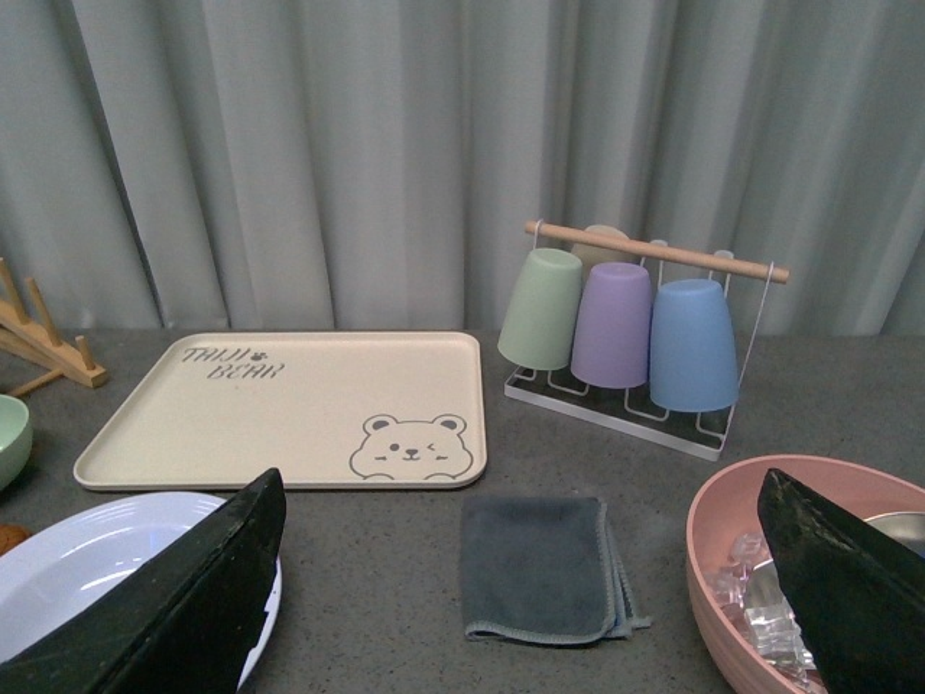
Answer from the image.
If a hand at the photo's centre retreats from the pink bowl at 724,509, does it go left or right?
Answer: left
If this photo were printed mirror-reversed across a two-page spread, which page would the plate at 72,563 be on, right or left?
Answer: right
